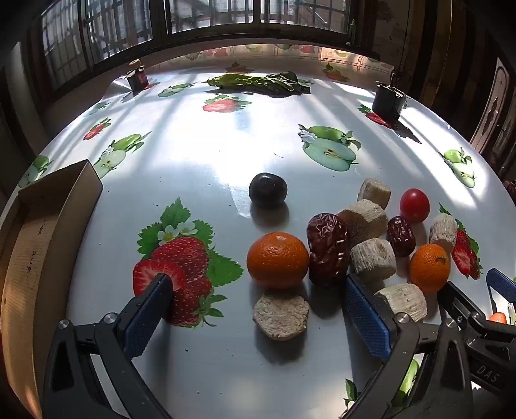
Operator: Looking at this photo, is the tan chunk or the small date at (401, 236) farther from where the picture was taken? Answer in a sentence.
Robot: Given the tan chunk and the small date at (401, 236), the farther one from the lens is the small date.
Operator: What's the range from the camera to the large red date at (328, 250)? Answer in a sentence.
Robot: From where the picture was taken, the large red date at (328, 250) is about 99 mm away.
Operator: closer one? the small dark jar / the dark plum
Answer in a sentence.
Robot: From the camera's viewpoint, the closer of the small dark jar and the dark plum is the dark plum.
Operator: checking depth order, the red tomato or the tangerine nearer the camera? Answer in a sentence.
Robot: Of the tangerine and the red tomato, the one nearer the lens is the tangerine.
